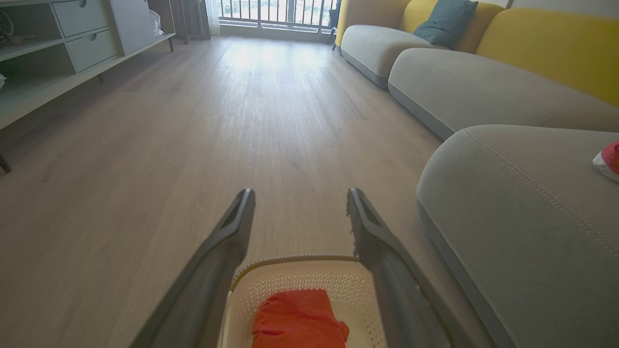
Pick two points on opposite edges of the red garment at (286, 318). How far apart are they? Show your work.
Actual size ≈ 16.0 cm
Endpoints: (254, 318), (336, 318)
Apparent size = 336 - 254 = 82 px
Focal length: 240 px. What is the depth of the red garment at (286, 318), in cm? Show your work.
Distance from the camera = focal length × actual size / apparent size = 240 × 16.0 / 82 = 46.8 cm
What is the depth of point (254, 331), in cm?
42.3
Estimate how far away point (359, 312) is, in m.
0.500
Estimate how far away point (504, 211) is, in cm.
42.8
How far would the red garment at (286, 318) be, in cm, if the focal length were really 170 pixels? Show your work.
Distance from the camera = focal length × actual size / apparent size = 170 × 16.0 / 82 = 33.2 cm
